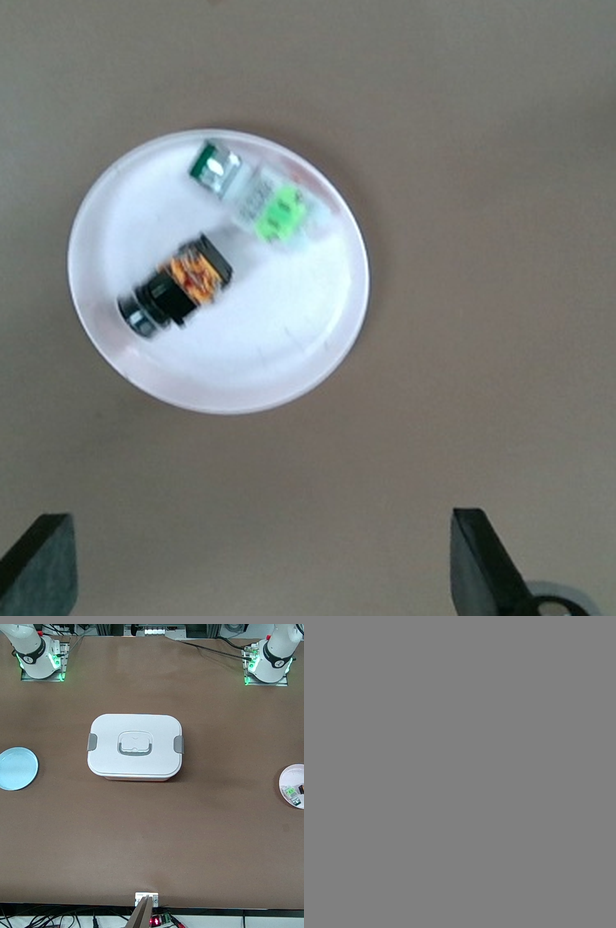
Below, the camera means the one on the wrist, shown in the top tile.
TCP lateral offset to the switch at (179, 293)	left 67 mm
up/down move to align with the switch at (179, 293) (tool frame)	up 38 mm
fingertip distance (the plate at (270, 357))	268 mm
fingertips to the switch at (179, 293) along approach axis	222 mm
